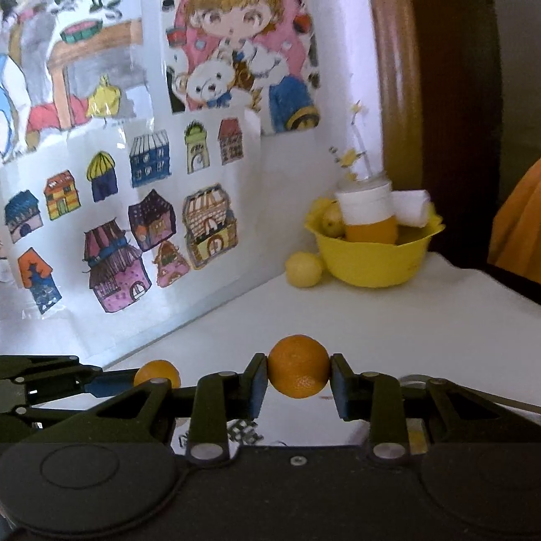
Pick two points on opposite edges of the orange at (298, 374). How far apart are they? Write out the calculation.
Actual size ~ 3.0 cm
Edges: (298, 334), (298, 398)
Apparent size = 398 - 334 = 64 px
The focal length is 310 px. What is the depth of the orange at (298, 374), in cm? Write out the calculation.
Distance = focal length * actual size / apparent size = 310 * 3.0 / 64 = 14.5 cm
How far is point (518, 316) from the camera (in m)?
0.373
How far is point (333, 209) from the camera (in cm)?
49.0
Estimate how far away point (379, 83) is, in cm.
43.3
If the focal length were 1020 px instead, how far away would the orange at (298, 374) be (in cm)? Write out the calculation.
Distance = focal length * actual size / apparent size = 1020 * 3.0 / 64 = 47.8 cm
